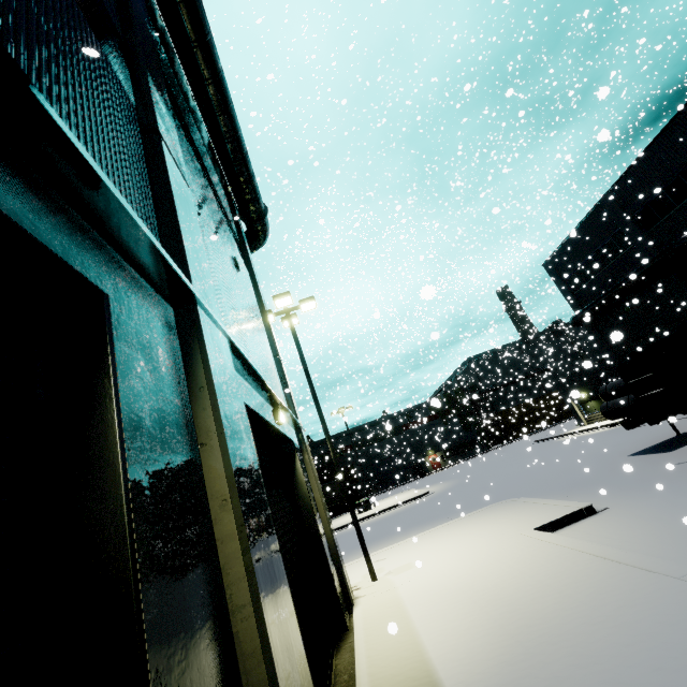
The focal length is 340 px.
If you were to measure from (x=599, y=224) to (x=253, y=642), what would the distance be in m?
33.2

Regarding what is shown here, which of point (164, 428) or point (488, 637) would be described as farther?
point (488, 637)

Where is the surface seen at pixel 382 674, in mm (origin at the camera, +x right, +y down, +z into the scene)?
(623, 5268, 5465)

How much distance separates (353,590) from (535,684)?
7.26 m

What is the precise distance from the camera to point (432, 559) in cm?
1037

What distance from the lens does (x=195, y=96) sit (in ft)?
31.0

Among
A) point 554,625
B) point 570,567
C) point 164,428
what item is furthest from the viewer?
point 570,567

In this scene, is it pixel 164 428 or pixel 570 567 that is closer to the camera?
pixel 164 428

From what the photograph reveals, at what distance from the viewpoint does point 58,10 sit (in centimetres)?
288

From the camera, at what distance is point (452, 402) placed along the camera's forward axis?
198 feet

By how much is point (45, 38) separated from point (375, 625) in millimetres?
9985

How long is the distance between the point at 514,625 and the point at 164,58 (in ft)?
47.5

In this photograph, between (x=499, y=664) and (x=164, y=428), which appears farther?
(x=499, y=664)

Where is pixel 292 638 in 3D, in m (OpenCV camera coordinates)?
(-0.42, 2.45, 2.86)

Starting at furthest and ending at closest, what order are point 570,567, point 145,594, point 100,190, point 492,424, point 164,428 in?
point 492,424 → point 570,567 → point 164,428 → point 100,190 → point 145,594

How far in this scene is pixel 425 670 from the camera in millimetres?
5180

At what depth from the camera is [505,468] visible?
2739cm

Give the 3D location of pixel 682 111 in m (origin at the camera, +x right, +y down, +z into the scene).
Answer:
(19.07, -13.09, 19.34)

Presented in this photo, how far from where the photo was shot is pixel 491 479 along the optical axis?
963 inches

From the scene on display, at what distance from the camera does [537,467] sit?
21.9m

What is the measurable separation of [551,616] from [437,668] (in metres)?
1.93

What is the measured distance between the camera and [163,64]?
8.37 metres

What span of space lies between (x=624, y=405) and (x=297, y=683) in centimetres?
1753
